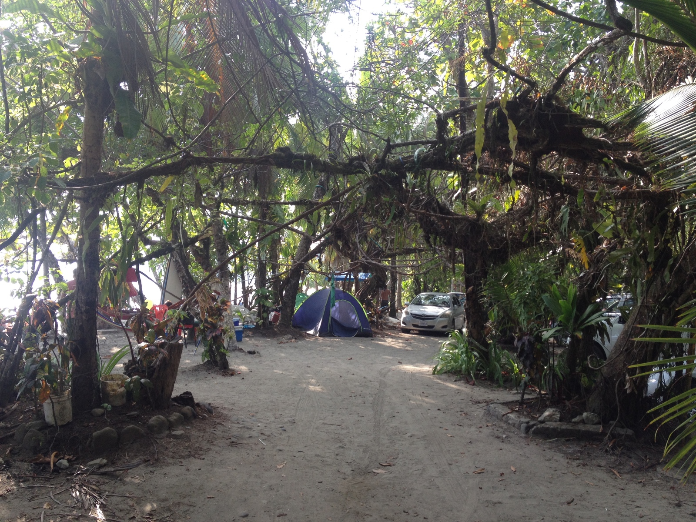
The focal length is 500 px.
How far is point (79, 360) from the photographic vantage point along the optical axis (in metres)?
4.95

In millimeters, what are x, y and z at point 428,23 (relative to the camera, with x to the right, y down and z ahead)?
(1543, -4570, 9523)

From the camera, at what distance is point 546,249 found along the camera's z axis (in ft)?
25.2

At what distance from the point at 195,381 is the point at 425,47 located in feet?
23.4

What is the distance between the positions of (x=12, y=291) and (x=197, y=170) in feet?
7.95

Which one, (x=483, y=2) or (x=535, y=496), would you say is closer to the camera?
(x=535, y=496)

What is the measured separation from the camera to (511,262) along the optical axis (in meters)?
7.57

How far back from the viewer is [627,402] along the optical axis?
5.25m

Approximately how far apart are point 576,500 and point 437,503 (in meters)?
1.14

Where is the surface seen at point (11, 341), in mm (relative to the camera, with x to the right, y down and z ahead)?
(-3528, 846, 5195)

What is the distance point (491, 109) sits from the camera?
393 centimetres

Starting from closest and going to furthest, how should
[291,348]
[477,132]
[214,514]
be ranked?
[477,132] → [214,514] → [291,348]

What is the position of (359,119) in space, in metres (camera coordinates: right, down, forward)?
(0.15, -1.86, 6.52)

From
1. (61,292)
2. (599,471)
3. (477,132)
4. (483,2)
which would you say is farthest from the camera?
(483,2)

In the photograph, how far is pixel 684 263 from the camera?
4.50 m

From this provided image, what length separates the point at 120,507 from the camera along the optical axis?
365 cm

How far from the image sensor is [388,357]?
11.6 meters

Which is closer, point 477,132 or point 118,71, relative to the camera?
point 477,132

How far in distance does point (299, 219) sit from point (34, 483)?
9.71 feet

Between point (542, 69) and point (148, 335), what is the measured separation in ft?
21.4

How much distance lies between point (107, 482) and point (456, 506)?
2.82 meters

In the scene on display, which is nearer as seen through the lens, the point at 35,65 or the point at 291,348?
the point at 35,65

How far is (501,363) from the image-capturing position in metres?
8.48
